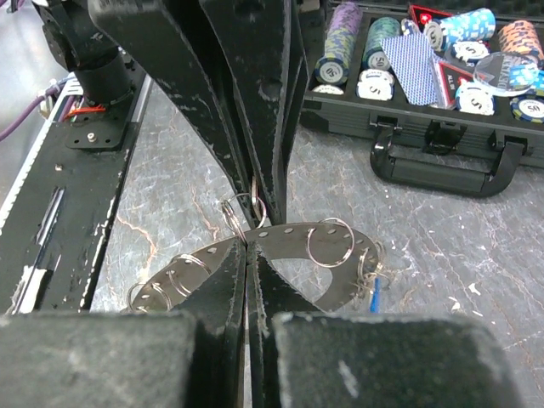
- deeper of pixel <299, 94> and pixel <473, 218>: pixel <473, 218>
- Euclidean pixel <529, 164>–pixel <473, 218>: 9.0 centimetres
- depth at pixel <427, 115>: 38.0 centimetres
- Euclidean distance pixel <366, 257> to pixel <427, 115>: 26.0 centimetres
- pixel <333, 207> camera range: 38.9 centimetres
